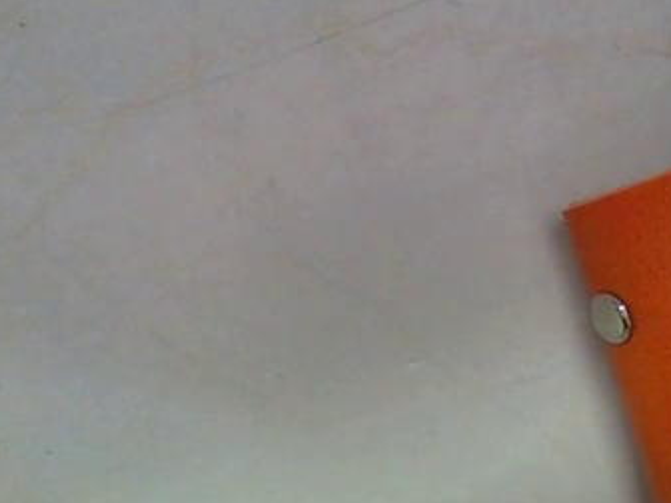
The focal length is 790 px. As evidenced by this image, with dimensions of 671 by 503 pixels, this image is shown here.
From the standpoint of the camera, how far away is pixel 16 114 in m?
0.099

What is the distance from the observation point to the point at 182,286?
3.86 inches

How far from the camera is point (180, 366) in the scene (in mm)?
98

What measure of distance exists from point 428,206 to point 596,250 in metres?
0.021

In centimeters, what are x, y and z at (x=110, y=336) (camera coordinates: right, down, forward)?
(-2.7, 1.0, 9.8)

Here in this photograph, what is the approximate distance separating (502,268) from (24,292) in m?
0.058

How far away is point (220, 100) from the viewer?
0.098 metres

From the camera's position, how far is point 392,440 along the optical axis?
97 millimetres

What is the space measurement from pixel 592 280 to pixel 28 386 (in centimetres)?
6.9

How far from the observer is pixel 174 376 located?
98mm

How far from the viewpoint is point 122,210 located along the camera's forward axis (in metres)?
0.098

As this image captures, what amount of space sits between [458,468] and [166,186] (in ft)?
0.164

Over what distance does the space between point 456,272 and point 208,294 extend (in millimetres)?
31

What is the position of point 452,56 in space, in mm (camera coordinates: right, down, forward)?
(15, -24, 97)

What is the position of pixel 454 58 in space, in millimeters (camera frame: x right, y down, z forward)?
(15, -24, 97)

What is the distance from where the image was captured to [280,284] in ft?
0.320

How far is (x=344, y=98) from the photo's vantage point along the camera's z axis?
9.8 centimetres
